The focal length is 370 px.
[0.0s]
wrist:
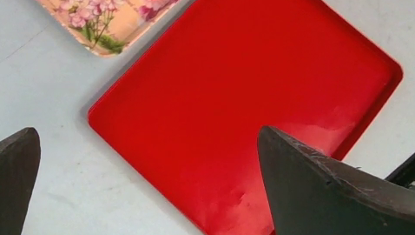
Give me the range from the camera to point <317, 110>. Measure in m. I'd say 0.378 metres.
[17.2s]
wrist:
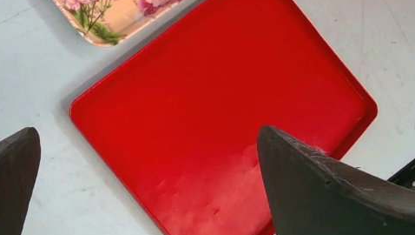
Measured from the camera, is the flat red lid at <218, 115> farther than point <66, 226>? Yes.
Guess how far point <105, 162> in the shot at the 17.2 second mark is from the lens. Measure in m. Close to 0.305 metres.
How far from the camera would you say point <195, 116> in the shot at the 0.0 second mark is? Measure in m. Point <195, 116> in the shot at the 0.0 second mark sits about 0.353 metres away.
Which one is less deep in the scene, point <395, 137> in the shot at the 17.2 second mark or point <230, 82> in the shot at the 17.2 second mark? The nearer one is point <230, 82> in the shot at the 17.2 second mark.
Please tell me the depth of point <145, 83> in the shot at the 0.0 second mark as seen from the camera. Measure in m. It's about 0.348 metres away.
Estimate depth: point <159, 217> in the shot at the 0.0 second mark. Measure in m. Around 0.336 metres.
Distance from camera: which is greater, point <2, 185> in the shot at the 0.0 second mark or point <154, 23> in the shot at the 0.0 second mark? I'd go with point <154, 23> in the shot at the 0.0 second mark.
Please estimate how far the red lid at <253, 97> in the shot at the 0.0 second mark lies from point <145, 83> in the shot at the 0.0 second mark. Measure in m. Straight line: 0.104 metres.
